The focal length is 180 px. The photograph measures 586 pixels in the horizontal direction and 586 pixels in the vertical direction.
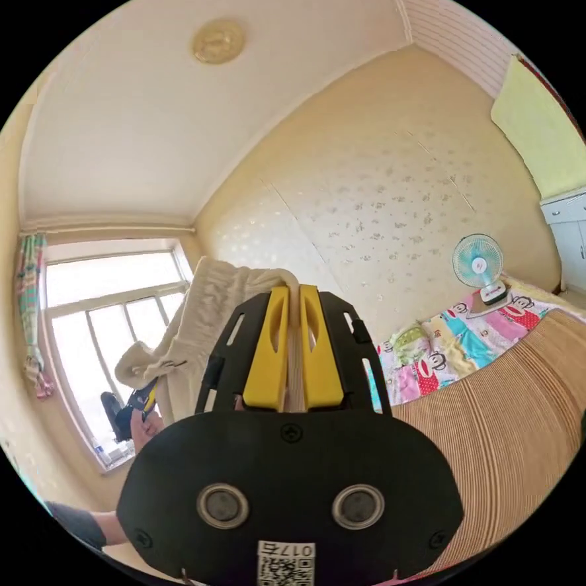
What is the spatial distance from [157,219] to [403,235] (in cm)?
288.7

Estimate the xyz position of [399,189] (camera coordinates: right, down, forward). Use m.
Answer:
(0.928, -0.888, 1.290)

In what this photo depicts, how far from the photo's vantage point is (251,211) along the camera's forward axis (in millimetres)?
1998

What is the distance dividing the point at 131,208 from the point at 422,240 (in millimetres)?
3168

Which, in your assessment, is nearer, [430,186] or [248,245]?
[430,186]

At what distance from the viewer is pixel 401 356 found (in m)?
1.19

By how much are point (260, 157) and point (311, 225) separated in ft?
3.60

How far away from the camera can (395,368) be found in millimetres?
1130

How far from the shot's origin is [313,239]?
5.719 ft

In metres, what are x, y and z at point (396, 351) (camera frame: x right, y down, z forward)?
(0.815, 0.459, 1.273)

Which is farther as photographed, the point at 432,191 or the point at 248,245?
the point at 248,245

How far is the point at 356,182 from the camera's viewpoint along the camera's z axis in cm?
144.3

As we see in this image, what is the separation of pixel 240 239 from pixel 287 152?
1164 mm

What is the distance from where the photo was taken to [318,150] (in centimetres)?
151.5

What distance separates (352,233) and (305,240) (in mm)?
477

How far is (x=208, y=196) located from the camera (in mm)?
2299

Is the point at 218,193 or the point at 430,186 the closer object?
the point at 430,186

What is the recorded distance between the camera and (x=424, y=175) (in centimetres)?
114.9

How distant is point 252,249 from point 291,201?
0.71 metres

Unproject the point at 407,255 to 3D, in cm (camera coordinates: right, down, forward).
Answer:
(98.2, -31.6, 138.5)

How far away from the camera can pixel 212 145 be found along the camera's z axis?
158.5 centimetres
